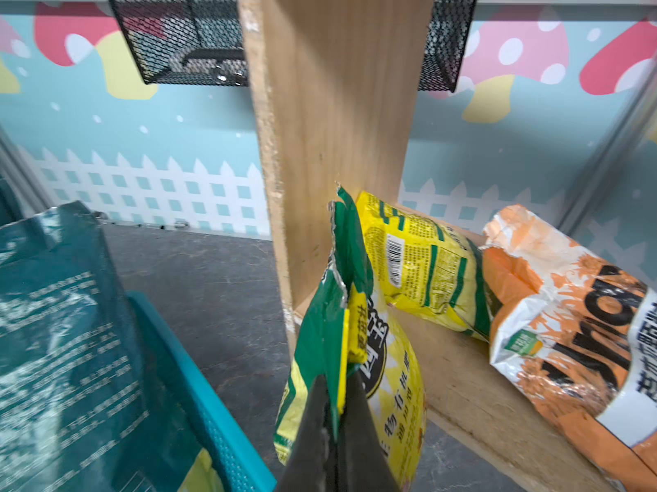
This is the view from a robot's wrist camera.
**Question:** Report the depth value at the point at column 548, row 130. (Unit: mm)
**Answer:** 450 millimeters

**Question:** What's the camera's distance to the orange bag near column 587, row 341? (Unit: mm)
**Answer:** 147 millimeters

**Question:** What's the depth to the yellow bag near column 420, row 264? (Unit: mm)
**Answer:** 204 millimeters

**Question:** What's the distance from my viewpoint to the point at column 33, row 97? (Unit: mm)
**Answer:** 556 millimeters

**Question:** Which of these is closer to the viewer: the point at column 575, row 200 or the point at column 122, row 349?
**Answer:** The point at column 122, row 349

